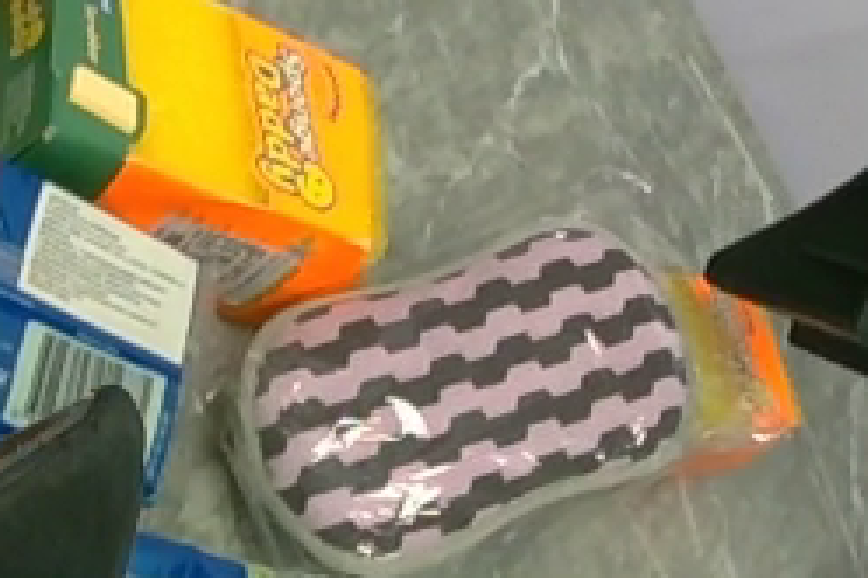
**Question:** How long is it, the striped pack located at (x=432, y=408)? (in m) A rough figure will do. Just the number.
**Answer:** 0.16

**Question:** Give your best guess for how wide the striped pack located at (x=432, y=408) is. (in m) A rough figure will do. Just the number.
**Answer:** 0.08

